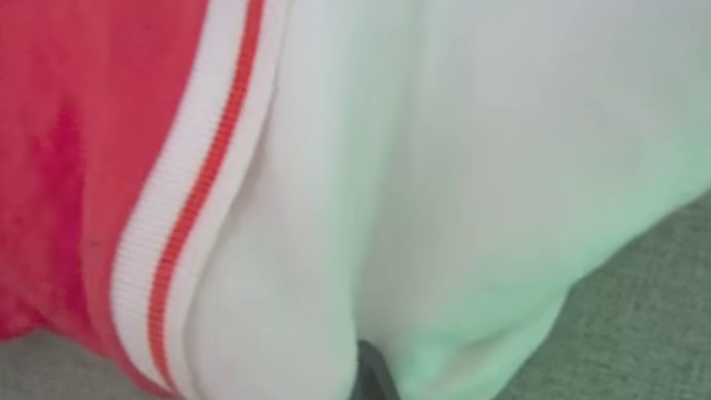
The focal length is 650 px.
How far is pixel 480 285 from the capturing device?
0.096m

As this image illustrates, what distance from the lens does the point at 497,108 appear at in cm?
9.6

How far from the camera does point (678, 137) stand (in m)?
0.095

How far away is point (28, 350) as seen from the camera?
0.450 ft

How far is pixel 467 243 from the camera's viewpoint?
0.316ft

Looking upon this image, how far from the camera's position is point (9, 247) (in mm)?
118

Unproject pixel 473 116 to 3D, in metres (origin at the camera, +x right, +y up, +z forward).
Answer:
(0.017, 0.012, 0.097)

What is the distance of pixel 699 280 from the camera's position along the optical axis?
10.2cm

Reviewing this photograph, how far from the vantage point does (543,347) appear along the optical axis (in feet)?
0.358

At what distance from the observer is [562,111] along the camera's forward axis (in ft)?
0.313
